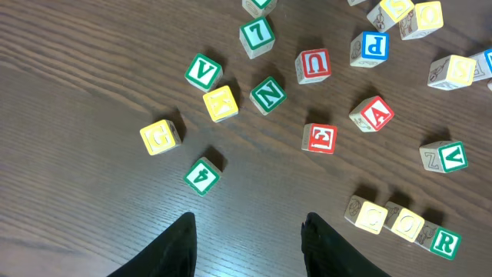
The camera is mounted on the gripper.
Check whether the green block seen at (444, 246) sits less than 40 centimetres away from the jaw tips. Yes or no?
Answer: yes
